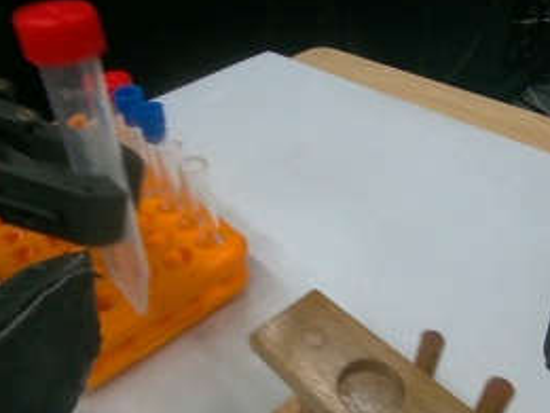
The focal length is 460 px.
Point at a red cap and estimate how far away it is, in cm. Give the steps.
Location: (58, 28)
Opposite edges: (20, 41), (98, 22)
Apparent size = sqrt((98 - 20)^2 + (41 - 22)^2) = 80 px
Physical size ≈ 2.0 cm
Distance from the camera = focal length * physical size / apparent size = 460 * 2.0 / 80 = 11.5 cm
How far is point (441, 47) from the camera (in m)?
1.461
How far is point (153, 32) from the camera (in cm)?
109.0
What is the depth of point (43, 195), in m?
0.140
